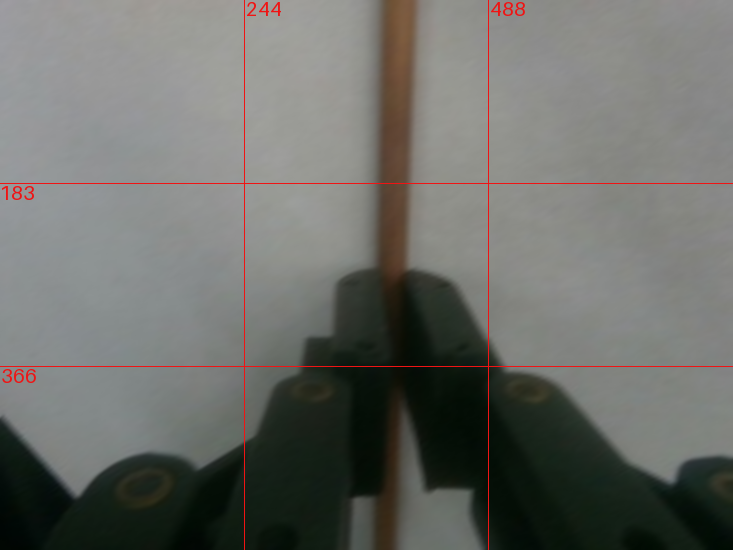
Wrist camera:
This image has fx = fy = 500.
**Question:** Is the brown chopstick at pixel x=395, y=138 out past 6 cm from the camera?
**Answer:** yes

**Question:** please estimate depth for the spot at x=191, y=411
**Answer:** I'd estimate 11.2 cm.

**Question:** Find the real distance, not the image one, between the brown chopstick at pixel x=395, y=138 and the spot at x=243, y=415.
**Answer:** Somewhere around 7.0 cm.

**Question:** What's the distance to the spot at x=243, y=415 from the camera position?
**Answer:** Approximately 11.3 cm.

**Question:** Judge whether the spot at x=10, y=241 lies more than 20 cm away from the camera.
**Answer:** no

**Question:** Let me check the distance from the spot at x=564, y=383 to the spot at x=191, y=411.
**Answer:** It's about 8.6 cm.

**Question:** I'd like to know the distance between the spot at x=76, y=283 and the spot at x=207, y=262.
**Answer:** Roughly 3.0 cm.

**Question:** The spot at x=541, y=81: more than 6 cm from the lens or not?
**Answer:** yes

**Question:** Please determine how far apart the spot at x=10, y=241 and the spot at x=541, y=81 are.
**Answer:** Roughly 12.0 cm in a straight line.

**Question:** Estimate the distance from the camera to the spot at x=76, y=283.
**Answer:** Maybe 10.8 cm.

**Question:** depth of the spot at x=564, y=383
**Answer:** It's about 11.5 cm away.

